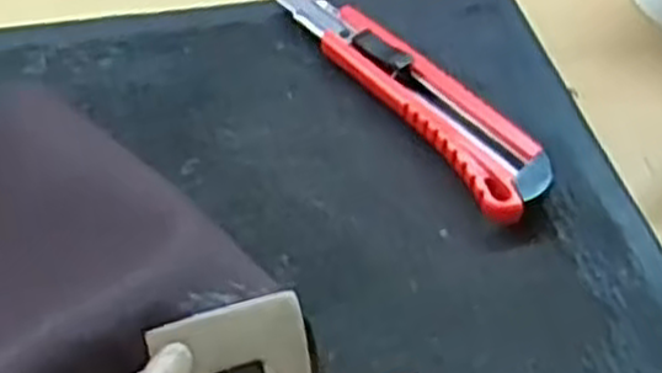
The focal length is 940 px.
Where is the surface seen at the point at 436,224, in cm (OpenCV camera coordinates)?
(4.4, 1.6, 40.2)

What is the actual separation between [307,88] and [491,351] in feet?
0.493

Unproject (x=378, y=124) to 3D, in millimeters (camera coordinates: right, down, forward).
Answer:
(21, -28, 429)

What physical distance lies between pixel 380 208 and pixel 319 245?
0.112 ft

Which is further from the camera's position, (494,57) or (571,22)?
(571,22)

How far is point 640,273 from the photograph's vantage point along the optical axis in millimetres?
395

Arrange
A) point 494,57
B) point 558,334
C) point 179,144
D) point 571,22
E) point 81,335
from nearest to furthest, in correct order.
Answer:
point 81,335 < point 558,334 < point 179,144 < point 494,57 < point 571,22

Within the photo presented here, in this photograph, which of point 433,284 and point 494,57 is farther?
point 494,57

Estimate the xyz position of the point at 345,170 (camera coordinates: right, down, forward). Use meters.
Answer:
(0.006, -0.007, 0.413)

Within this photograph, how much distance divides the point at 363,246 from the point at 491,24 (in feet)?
0.504

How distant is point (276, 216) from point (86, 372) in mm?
189

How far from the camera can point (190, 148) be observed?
1.349ft

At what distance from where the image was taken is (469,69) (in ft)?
1.518

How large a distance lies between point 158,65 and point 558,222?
0.640ft

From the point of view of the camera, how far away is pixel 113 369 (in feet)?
0.711

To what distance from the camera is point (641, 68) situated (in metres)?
0.514

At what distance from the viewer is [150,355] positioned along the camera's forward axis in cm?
22.4

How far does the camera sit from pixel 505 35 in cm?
47.6

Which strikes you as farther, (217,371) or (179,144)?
(179,144)

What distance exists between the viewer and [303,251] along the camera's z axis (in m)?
0.385

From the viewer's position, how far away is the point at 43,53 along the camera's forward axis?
43.3cm

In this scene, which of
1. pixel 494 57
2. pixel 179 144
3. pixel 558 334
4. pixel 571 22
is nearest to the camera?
pixel 558 334
